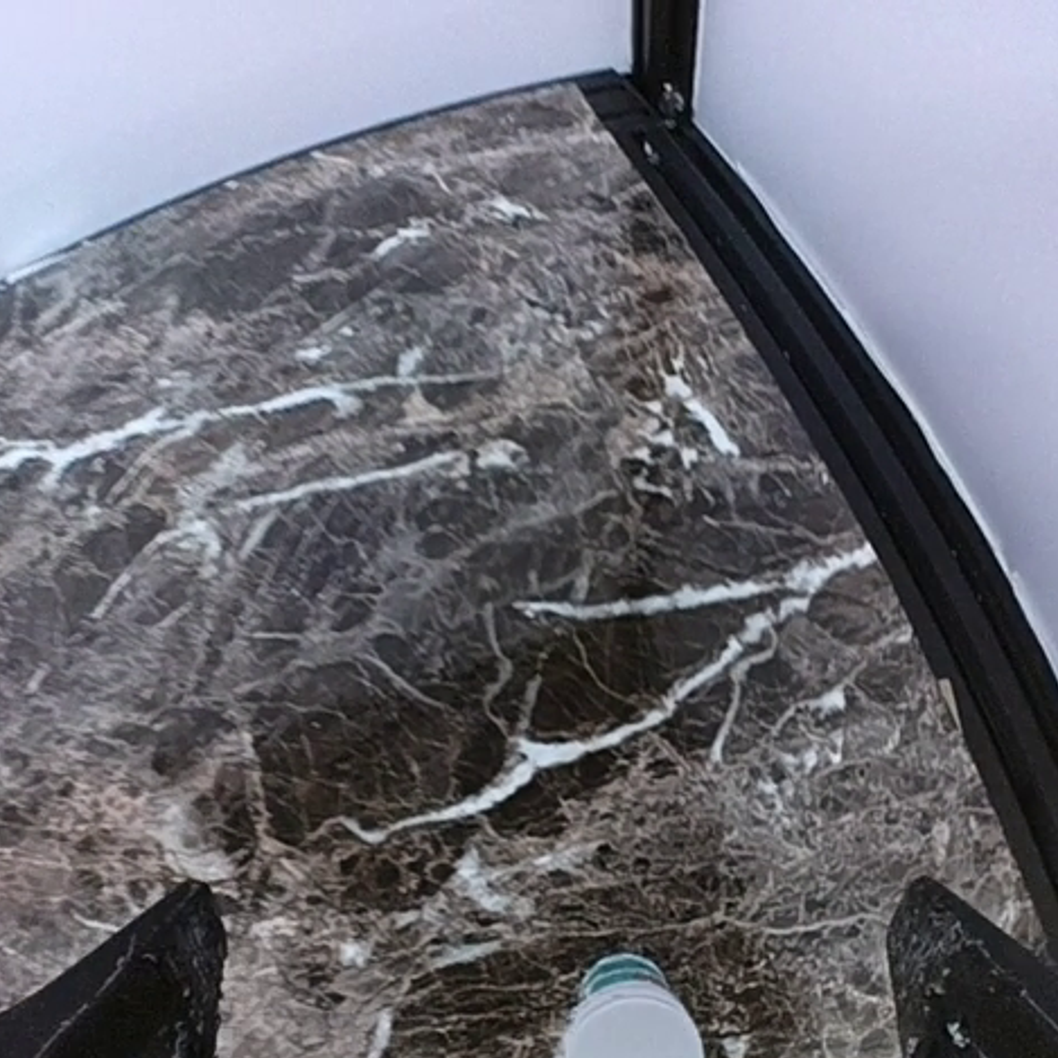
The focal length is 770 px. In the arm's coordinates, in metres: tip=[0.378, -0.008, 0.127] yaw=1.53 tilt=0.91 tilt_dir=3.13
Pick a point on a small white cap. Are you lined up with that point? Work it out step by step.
Small white cap: pixel (632, 1036)
Spot straight below the gripper: (575, 918)
Gap right in the image ≈ 0.012 m
Gap up in the image ≈ -0.020 m
Image right, in the arm's axes = (cos(yaw), sin(yaw)) = (cos(1.53), sin(1.53)) = (0.041, 0.999)
Image up, in the arm's axes = (-sin(yaw), cos(yaw)) = (-0.999, 0.041)
Move = gap right × image right + gap up × image up = 0.012 × (0.041, 0.999) + (-0.020) × (-0.999, 0.041) = (0.020, 0.011) m
Target = tip + move = (0.378, -0.008) + (0.020, 0.011) = (0.398, 0.003) m
Length of the move = √(0.020² + 0.011²) = 0.023 m
Lined up (within 0.02 m)? 0.023 ≥ 0.02, so no
